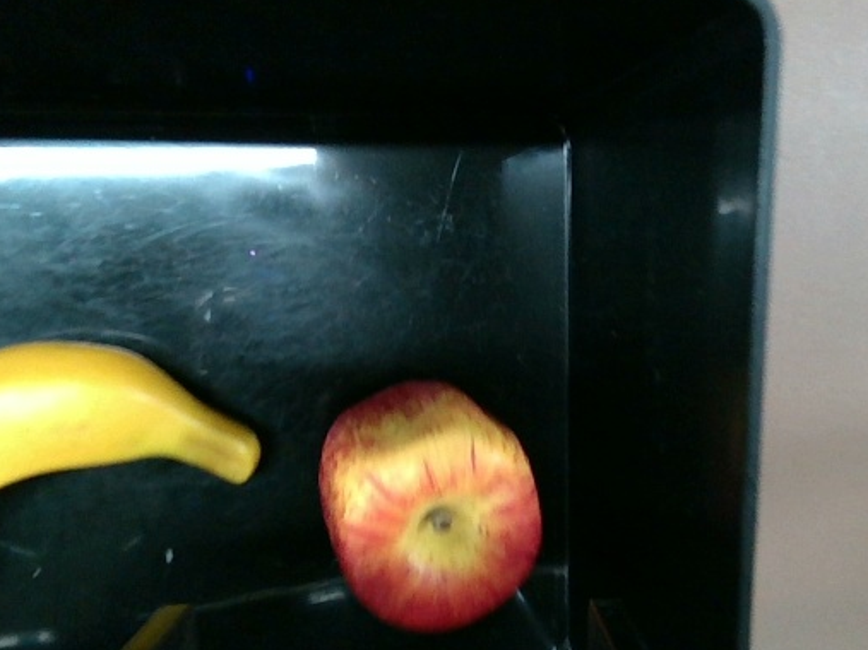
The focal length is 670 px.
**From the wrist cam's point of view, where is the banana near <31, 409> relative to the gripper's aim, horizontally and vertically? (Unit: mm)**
left: 105 / up: 48

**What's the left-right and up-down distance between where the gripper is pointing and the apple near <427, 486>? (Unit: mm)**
right: 7 / up: 26

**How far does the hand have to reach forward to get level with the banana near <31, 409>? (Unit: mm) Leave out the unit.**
27

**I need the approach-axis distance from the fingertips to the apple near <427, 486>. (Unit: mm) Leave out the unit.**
25

